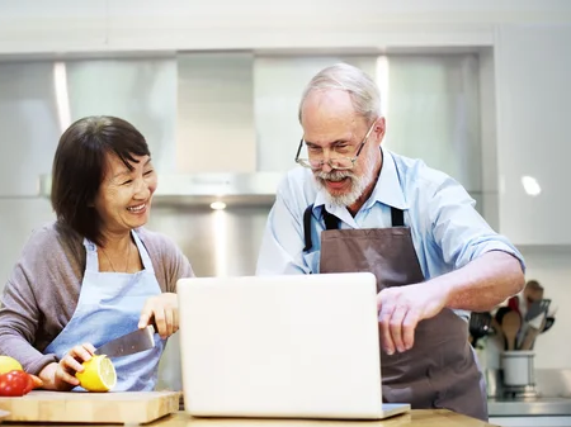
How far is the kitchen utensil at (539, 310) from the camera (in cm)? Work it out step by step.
Edges: (524, 321), (550, 300)
True size ≈ 13.2 cm
Size in the image = sqrt((550 - 524)^2 + (321 - 300)^2) = 33 px
Focal length ≈ 880 px
Distance from the camera = focal length * true size / size in the image = 880 * 13.2 / 33 = 352.0 cm
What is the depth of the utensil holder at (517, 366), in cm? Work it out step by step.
Edges: (517, 350), (517, 386)
True size ≈ 13.5 cm
Size in the image = 386 - 350 = 36 px
Distance from the camera = focal length * true size / size in the image = 880 * 13.5 / 36 = 330.0 cm
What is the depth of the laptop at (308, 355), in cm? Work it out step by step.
Edges: (187, 412), (409, 404)
True size ≈ 32.7 cm
Size in the image = sqrt((409 - 187)^2 + (412 - 404)^2) = 222 px
Distance from the camera = focal length * true size / size in the image = 880 * 32.7 / 222 = 129.6 cm
